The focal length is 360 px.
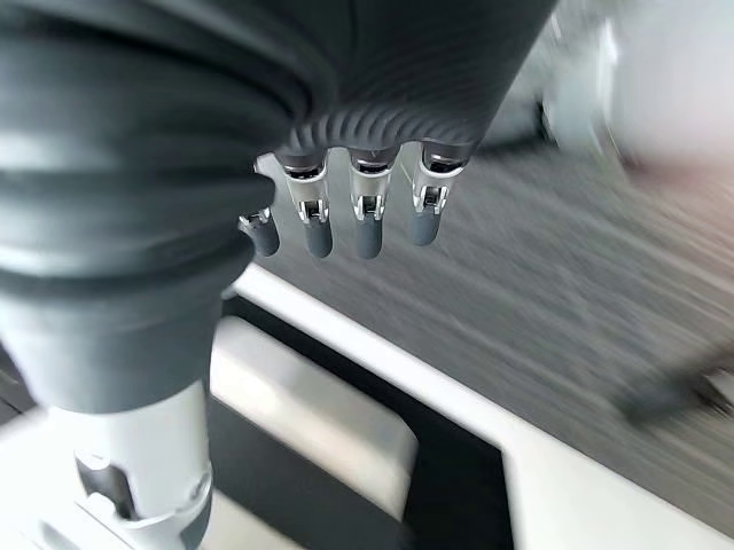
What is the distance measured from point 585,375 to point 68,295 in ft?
2.23

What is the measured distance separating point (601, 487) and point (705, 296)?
31.4 centimetres

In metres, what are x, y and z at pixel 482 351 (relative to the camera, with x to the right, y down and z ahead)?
(0.220, 0.095, 0.595)

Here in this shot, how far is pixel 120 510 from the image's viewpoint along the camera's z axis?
8.9 centimetres

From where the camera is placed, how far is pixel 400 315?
1.996 feet

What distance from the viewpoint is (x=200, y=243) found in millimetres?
63

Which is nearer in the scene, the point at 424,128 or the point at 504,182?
the point at 424,128

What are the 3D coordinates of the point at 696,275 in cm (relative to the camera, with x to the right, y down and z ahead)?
(49.7, -2.5, 51.3)

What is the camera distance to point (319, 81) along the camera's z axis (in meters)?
0.06

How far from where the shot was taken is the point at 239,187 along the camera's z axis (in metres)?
0.07

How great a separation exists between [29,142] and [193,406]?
60 millimetres

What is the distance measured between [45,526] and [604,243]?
2.263 ft

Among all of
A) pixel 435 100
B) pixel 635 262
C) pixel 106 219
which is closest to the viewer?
pixel 106 219

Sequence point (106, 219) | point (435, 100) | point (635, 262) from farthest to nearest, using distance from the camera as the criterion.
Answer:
point (635, 262), point (435, 100), point (106, 219)

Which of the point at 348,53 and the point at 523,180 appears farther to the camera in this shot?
the point at 523,180

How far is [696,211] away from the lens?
486mm

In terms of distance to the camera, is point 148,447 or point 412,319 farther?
point 412,319

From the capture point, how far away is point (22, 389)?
29.2 centimetres

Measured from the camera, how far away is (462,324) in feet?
1.95

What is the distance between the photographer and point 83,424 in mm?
70

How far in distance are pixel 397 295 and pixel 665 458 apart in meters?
0.49

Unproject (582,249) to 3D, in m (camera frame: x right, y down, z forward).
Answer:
(0.350, -0.066, 0.544)
